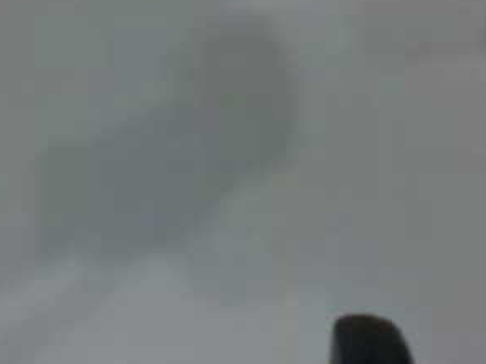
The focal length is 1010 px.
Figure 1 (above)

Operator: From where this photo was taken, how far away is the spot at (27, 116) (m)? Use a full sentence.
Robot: The distance between the camera and the spot at (27, 116) comes out to 0.178 meters.
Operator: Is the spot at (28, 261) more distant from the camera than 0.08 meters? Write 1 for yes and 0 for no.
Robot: 1
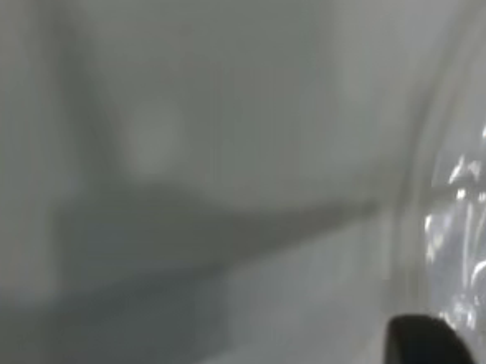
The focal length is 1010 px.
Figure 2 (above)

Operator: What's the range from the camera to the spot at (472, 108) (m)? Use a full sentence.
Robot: The camera is separated from the spot at (472, 108) by 0.172 meters.
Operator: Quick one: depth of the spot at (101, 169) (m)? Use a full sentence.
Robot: From the viewpoint of this photo, the spot at (101, 169) is 0.115 meters away.
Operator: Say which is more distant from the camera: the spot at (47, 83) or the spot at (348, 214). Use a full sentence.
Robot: Of the spot at (47, 83) and the spot at (348, 214), the one with the larger depth is the spot at (348, 214).
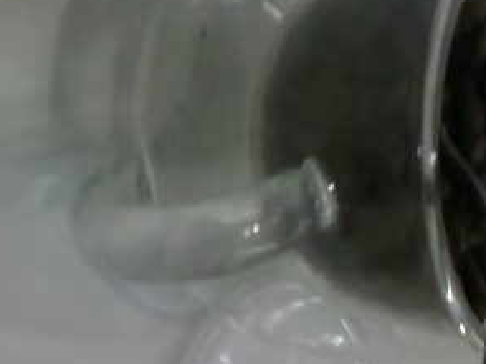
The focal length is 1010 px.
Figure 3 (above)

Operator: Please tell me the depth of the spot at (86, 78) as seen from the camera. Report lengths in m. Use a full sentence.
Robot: The spot at (86, 78) sits 0.211 meters from the camera.
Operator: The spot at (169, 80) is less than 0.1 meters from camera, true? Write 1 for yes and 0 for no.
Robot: 0
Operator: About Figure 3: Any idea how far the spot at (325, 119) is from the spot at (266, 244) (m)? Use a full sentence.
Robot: Going straight from the spot at (325, 119) to the spot at (266, 244) covers 0.027 meters.
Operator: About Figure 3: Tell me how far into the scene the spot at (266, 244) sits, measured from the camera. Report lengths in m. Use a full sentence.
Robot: The spot at (266, 244) sits 0.165 meters from the camera.
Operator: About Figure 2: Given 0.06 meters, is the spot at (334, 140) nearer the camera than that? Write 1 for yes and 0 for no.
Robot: 0
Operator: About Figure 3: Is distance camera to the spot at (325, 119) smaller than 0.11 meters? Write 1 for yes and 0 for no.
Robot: 0
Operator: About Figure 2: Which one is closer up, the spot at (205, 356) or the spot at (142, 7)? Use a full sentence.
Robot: From the camera's viewpoint, the closer of the spot at (205, 356) and the spot at (142, 7) is the spot at (142, 7).
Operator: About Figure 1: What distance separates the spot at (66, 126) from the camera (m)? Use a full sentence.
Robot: The spot at (66, 126) is at a depth of 0.183 meters.
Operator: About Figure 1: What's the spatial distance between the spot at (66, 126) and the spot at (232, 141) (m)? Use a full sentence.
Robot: Measured in 3D, the distance from the spot at (66, 126) to the spot at (232, 141) is 0.035 meters.
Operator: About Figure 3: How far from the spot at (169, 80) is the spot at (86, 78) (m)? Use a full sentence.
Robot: Going straight from the spot at (86, 78) to the spot at (169, 80) covers 0.018 meters.
